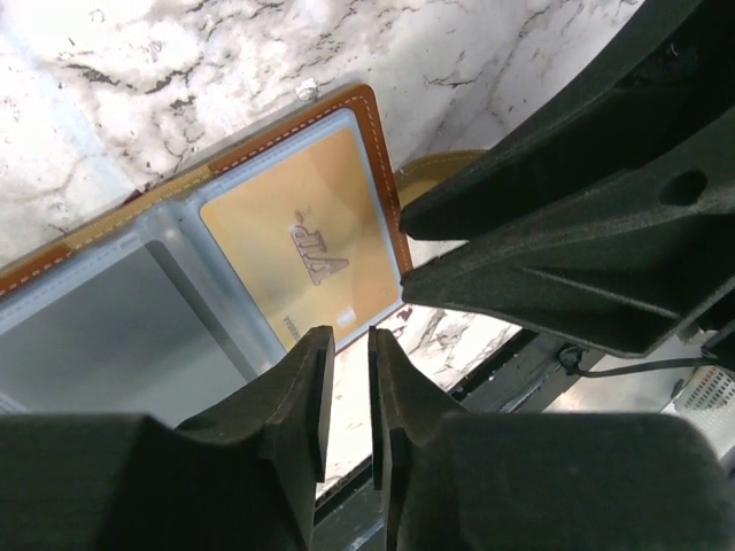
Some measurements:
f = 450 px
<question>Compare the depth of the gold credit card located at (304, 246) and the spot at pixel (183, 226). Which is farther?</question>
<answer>the gold credit card located at (304, 246)</answer>
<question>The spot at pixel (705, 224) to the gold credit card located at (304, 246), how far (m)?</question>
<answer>roughly 0.12 metres</answer>
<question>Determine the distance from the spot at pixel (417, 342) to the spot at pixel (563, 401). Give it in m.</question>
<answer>roughly 0.27 metres</answer>
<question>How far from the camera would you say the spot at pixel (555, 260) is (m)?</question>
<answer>roughly 0.13 metres</answer>
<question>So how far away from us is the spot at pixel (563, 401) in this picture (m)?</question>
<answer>roughly 0.45 metres</answer>
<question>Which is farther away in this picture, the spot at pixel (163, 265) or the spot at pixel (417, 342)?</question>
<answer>the spot at pixel (417, 342)</answer>
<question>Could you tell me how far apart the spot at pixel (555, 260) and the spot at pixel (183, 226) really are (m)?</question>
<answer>roughly 0.11 metres</answer>
